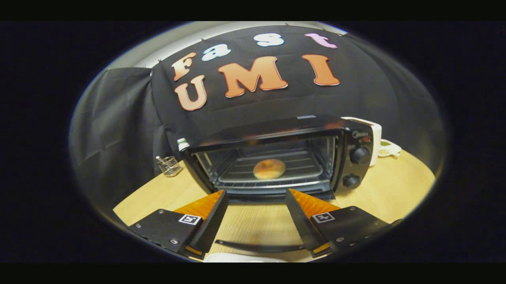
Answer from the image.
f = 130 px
gripper aperture needed for the round bun at 269,168? Answer: 2.7 in
